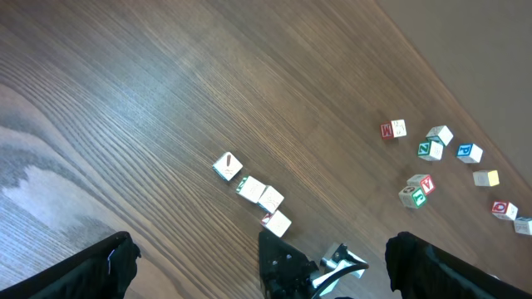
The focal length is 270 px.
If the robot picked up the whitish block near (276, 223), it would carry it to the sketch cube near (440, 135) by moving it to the right in the frame.
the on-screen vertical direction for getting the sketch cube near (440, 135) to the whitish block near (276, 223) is down
